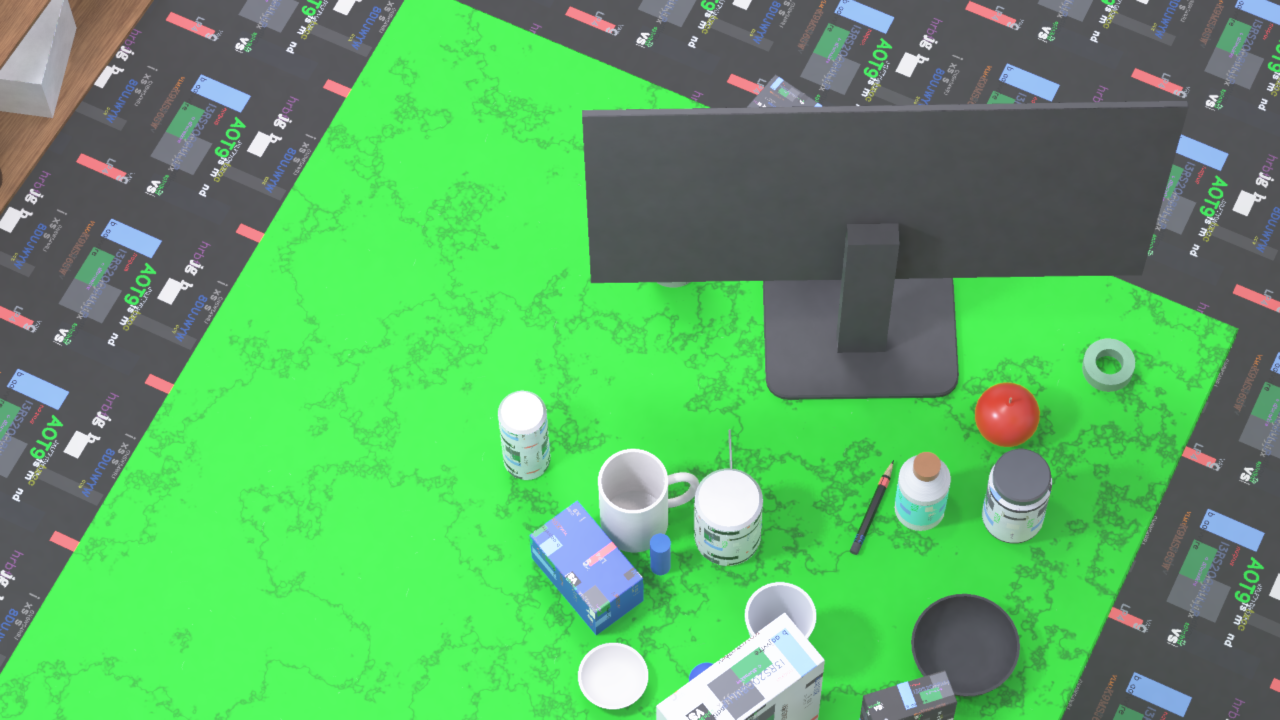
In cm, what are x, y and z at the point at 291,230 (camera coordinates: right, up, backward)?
(-40.7, 15.1, -393.5)

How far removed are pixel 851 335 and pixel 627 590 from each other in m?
0.401

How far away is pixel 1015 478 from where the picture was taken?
3661mm

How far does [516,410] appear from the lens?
3687 mm

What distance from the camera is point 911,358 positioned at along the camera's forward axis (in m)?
3.846

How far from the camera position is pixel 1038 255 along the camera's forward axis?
3.692m

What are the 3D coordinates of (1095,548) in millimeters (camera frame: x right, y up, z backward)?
(507, -210, -3755)

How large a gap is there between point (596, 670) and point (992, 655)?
0.435 m

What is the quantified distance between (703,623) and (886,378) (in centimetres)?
36.0

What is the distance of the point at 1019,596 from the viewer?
3.732 meters

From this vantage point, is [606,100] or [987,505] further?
[606,100]

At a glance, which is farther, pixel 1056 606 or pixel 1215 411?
pixel 1215 411

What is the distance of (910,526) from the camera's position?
3762 millimetres

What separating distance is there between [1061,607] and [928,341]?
1.145 feet

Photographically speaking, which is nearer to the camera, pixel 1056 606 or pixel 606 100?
pixel 1056 606

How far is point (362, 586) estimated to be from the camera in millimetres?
3745

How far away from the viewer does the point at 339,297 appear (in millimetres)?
3897

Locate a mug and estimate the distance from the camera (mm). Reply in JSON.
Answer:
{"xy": [637, 498], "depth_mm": 3782}
